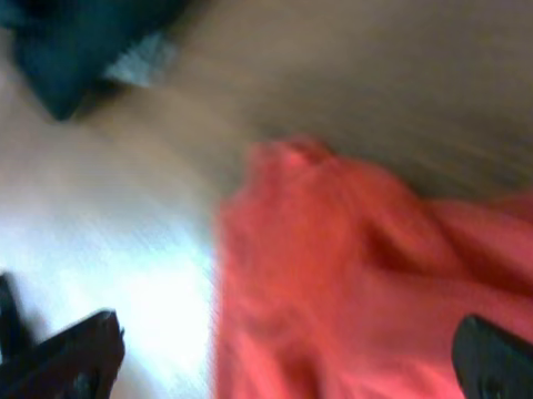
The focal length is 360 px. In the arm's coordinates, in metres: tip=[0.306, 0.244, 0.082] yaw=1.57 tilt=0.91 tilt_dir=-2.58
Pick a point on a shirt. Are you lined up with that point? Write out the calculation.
Shirt: at (381, 255)
Going straight down, the gripper lands at: (377, 324)
Gap right in the image: about 0.000 m
Gap up in the image: about 0.029 m
Image right, in the arm's axes = (cos(yaw), sin(yaw)) = (cos(1.57), sin(1.57)) = (0.001, 1.000)
Image up, in the arm's axes = (-sin(yaw), cos(yaw)) = (-1.000, 0.001)
Move = gap right * image right + gap up * image up = 0.000 * (0.001, 1.000) + 0.029 * (-1.000, 0.001) = (-0.029, 0.000) m
Target = tip + move = (0.306, 0.244) + (-0.029, 0.000) = (0.277, 0.244) m
Length of the move = sqrt((-0.029)^2 + 0.000^2) = 0.029 m
Lined up (within 0.02 m)? 0.029 >= 0.02, so no
